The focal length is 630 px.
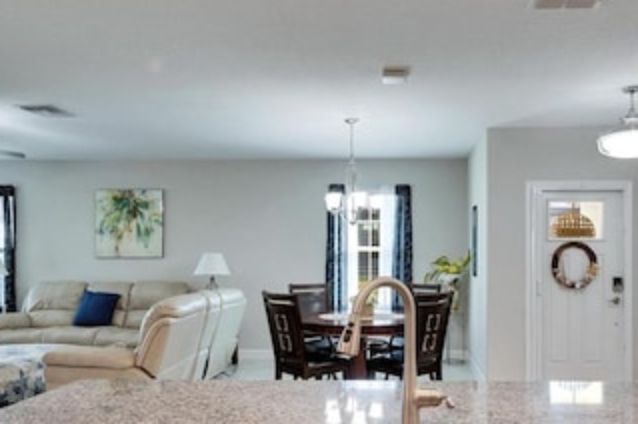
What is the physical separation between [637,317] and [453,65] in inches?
122

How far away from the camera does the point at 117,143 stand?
6.91 meters

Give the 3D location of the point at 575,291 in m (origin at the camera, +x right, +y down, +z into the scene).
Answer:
(2.28, 0.70, 5.37)

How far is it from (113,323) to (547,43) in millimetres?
5745

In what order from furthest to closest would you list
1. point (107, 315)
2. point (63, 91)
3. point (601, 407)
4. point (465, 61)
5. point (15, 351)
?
1. point (107, 315)
2. point (15, 351)
3. point (63, 91)
4. point (465, 61)
5. point (601, 407)

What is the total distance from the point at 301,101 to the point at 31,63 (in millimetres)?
1730

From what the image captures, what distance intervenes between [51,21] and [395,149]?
4304 millimetres

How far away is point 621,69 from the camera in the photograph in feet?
12.1

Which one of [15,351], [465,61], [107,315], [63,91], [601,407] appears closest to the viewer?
[601,407]

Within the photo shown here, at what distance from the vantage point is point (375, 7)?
2886 mm

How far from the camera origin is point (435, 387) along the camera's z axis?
1844mm

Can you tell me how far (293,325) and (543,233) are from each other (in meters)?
2.43

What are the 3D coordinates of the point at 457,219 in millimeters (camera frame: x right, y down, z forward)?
(1730, 91, 7719)

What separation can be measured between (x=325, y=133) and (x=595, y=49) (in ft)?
9.95

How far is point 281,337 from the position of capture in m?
4.60

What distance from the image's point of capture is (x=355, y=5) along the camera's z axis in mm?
2874

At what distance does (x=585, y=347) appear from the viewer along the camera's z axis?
5361 mm

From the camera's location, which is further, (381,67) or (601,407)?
(381,67)

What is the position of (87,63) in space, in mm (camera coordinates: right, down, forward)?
(-1336, -865, 3939)

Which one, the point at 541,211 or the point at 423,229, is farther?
the point at 423,229

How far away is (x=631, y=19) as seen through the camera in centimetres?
290

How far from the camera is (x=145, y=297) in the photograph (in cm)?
743
